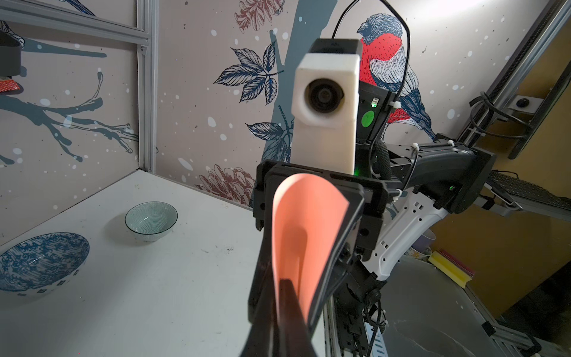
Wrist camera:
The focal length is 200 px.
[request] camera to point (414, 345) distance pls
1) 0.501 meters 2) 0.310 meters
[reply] 1
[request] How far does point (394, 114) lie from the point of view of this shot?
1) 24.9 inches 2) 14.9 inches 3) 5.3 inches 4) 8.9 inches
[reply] 1
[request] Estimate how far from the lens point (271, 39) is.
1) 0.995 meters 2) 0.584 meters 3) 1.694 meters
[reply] 2
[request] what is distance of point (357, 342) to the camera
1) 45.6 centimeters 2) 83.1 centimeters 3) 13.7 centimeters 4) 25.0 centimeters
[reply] 1
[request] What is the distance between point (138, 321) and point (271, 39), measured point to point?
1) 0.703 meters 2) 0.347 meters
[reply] 1
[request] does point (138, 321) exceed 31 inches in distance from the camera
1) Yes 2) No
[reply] 2
